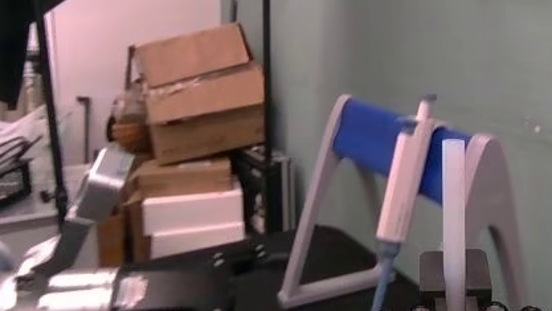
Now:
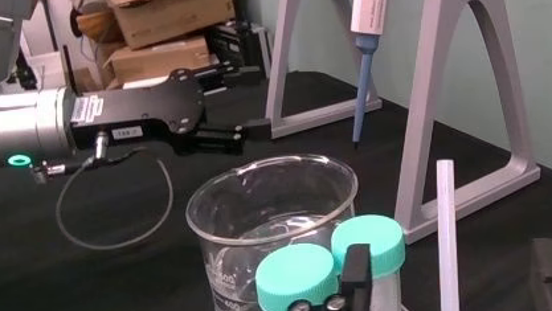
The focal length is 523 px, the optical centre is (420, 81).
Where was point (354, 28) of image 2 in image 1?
[380, 233]
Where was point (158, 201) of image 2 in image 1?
out of view
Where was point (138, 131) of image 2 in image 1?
out of view
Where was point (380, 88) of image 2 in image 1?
hidden
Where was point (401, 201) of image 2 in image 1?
out of view
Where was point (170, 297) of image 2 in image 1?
out of view
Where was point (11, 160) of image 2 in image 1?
out of view
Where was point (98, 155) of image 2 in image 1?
out of view
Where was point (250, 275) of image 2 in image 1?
out of view
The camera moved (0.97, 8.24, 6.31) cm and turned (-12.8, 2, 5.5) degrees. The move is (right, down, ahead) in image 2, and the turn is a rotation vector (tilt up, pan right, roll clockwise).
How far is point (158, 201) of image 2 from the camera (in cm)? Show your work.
In image 1: out of view, so can't triangulate
Depth ≈ 52.2 cm
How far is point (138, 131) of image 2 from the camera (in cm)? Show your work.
In image 1: out of view, so can't triangulate
Depth ≈ 41.2 cm
